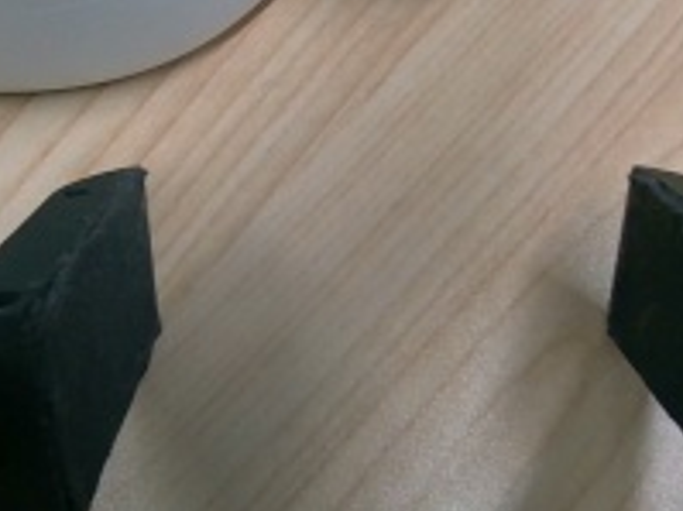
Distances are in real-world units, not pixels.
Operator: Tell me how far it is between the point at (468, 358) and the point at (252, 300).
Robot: 3.1 centimetres.
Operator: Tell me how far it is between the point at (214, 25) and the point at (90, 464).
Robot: 7.2 centimetres.
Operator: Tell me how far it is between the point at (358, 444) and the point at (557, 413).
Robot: 2.7 centimetres.
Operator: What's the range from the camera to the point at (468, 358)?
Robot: 10.4 centimetres.
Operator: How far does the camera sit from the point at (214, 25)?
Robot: 11.8 centimetres.
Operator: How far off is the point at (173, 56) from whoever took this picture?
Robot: 11.8 centimetres.
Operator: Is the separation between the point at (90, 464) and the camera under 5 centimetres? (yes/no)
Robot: No.
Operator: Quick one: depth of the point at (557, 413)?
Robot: 10.1 centimetres.
